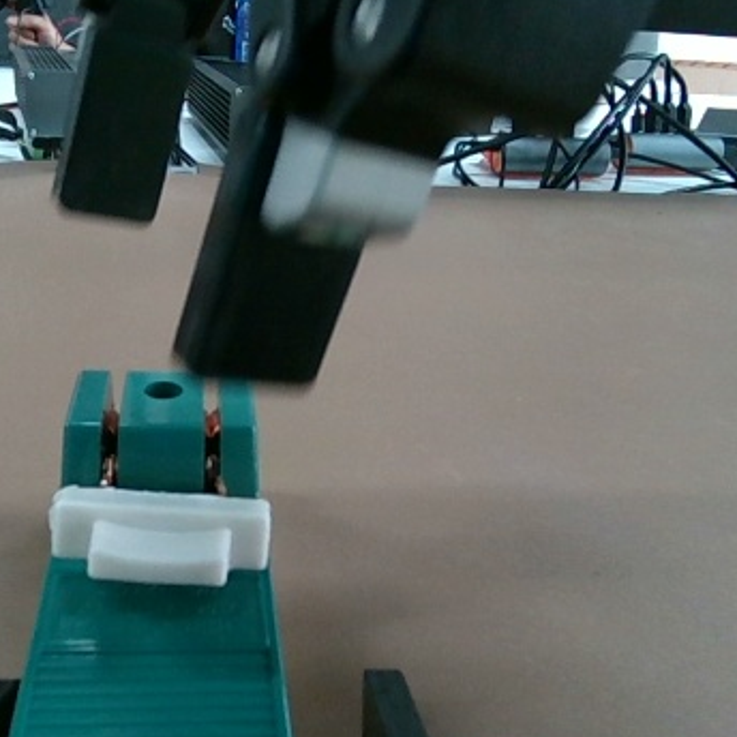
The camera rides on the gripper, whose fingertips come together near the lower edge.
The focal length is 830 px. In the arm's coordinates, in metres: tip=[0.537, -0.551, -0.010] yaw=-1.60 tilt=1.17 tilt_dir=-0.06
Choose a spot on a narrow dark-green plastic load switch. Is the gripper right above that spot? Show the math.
Narrow dark-green plastic load switch: at (148, 678)
Spot straight below the gripper: (194, 708)
Error right in the image ≈ -0.006 m
Error up in the image ≈ -0.022 m, ignoring height (the point only appears above the landing spot because of the viewpoint)
Image right, in the arm's axes = (cos(yaw), sin(yaw)) = (cos(-1.60), sin(-1.60)) = (-0.029, -1.000)
Image up, in the arm's axes = (-sin(yaw), cos(yaw)) = (1.000, -0.029)
Move = error right × image right + error up × image up = -0.006 × (-0.029, -1.000) + (-0.022) × (1.000, -0.029) = (-0.022, 0.007) m
Target = tip + move = (0.537, -0.551) + (-0.022, 0.007) = (0.515, -0.544) m
Distance to move = √((-0.022)² + 0.007²) = 0.023 m
Lined up (within 0.02 m)? 0.023 ≥ 0.02, so no
